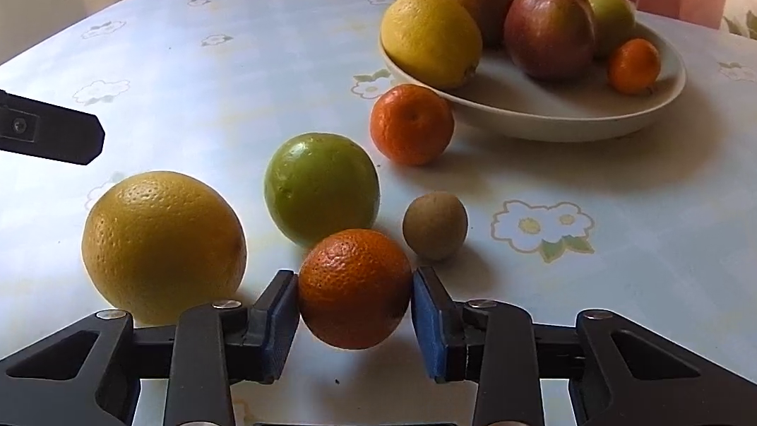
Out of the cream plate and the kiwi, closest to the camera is the kiwi.
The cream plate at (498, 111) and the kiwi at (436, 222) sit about 8 cm from each other.
